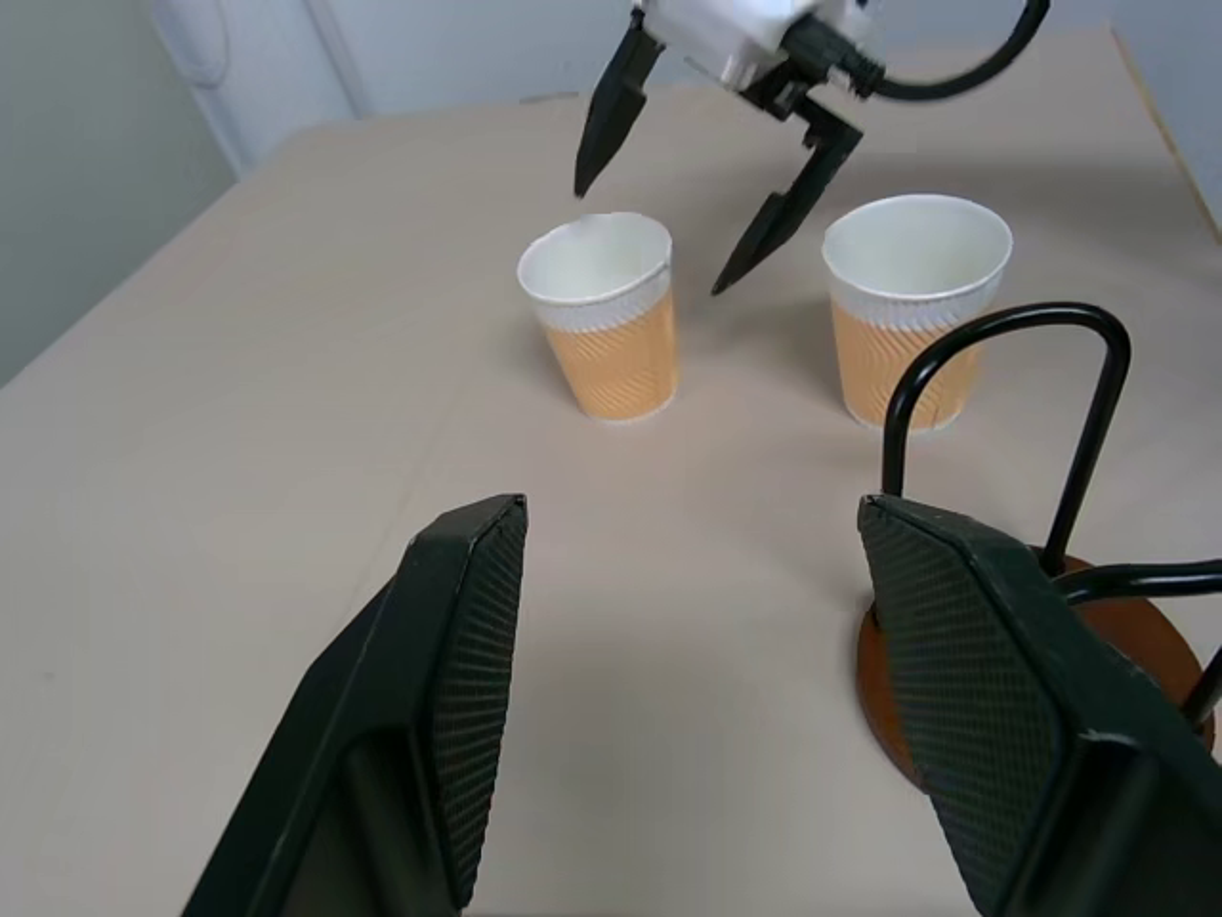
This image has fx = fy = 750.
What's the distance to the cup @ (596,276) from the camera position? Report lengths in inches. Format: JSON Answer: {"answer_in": 15.4}
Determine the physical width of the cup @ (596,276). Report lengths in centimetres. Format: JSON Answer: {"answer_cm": 6.4}
